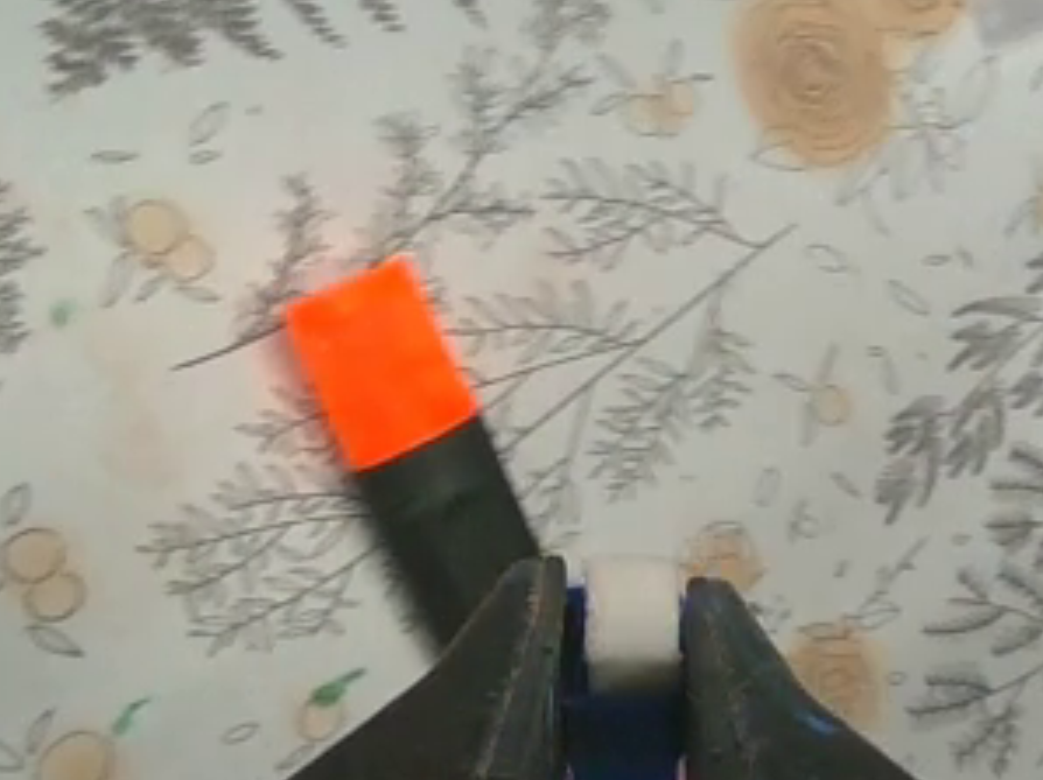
Q1. From the camera, how far is the bright orange cap? A rough figure will do.
A1. About 25 centimeters.

Q2. Would a ruler show the bright orange cap as wider than 1 centimeter? Return a boolean.
A2. True

